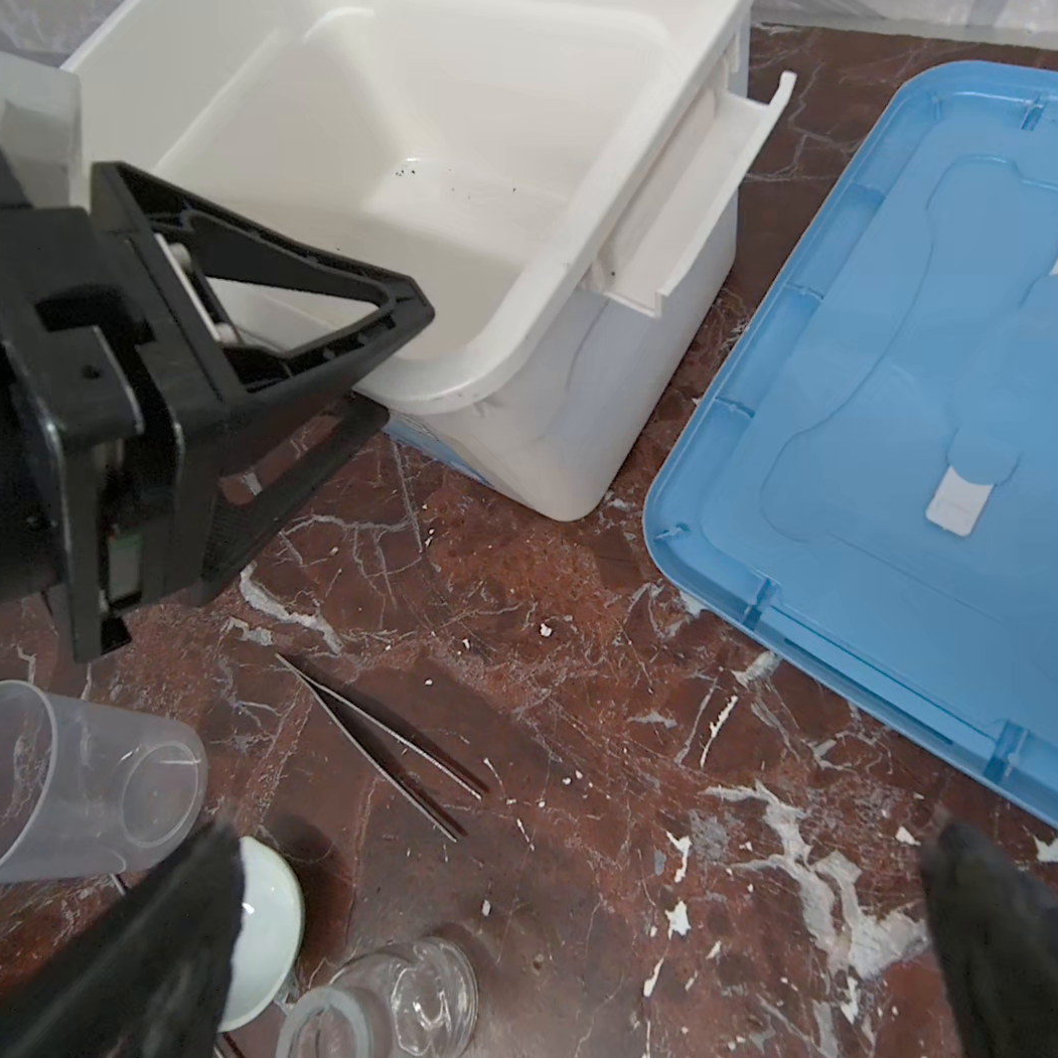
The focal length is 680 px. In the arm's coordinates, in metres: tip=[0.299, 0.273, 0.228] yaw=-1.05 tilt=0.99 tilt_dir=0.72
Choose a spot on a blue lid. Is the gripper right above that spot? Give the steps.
Blue lid: at (1026, 478)
Going straight down, the gripper lands at: (715, 852)
Gap right in the picture ≈ 0.151 m
Gap up in the picture ≈ 0.136 m
Picture right, in the arm's axes = (cos(yaw), sin(yaw)) = (cos(-1.05), sin(-1.05)) = (0.498, -0.867)
Picture up, in the arm's axes = (-sin(yaw), cos(yaw)) = (0.867, 0.498)
Move = gap right · picture right + gap up · picture up = 0.151 · (0.498, -0.867) + 0.136 · (0.867, 0.498) = (0.193, -0.063) m
Target = tip + move = (0.299, 0.273) + (0.193, -0.063) = (0.492, 0.210) m
Length of the move = √(0.193² + (-0.063)²) = 0.203 m
Lined up (within 0.02 m)? 0.203 ≥ 0.02, so no
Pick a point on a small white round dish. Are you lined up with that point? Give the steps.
Small white round dish: at (274, 902)
Going straight down, the gripper lands at: (715, 852)
Gap right in the picture ≈ -0.195 m
Gap up in the picture ≈ -0.018 m
Picture right, in the arm's axes = (cos(yaw), sin(yaw)) = (cos(-1.05), sin(-1.05)) = (0.498, -0.867)
Picture up, in the arm's axes = (-sin(yaw), cos(yaw)) = (0.867, 0.498)
Move = gap right · picture right + gap up · picture up = -0.195 · (0.498, -0.867) + (-0.018) · (0.867, 0.498) = (-0.113, 0.160) m
Target = tip + move = (0.299, 0.273) + (-0.113, 0.160) = (0.186, 0.433) m
Length of the move = √((-0.113)² + 0.160²) = 0.196 m
Lined up (within 0.02 m)? 0.196 ≥ 0.02, so no
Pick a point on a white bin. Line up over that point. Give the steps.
White bin: at (429, 59)
Going straight down, the gripper lands at: (715, 852)
Gap right in the picture ≈ -0.125 m
Gap up in the picture ≈ 0.405 m
Picture right, in the arm's axes = (cos(yaw), sin(yaw)) = (cos(-1.05), sin(-1.05)) = (0.498, -0.867)
Picture up, in the arm's axes = (-sin(yaw), cos(yaw)) = (0.867, 0.498)
Move = gap right · picture right + gap up · picture up = -0.125 · (0.498, -0.867) + 0.405 · (0.867, 0.498) = (0.289, 0.310) m
Target = tip + move = (0.299, 0.273) + (0.289, 0.310) = (0.588, 0.583) m
Length of the move = √(0.289² + 0.310²) = 0.424 m
Already lined up (within 0.02 m)? 0.424 ≥ 0.02, so no
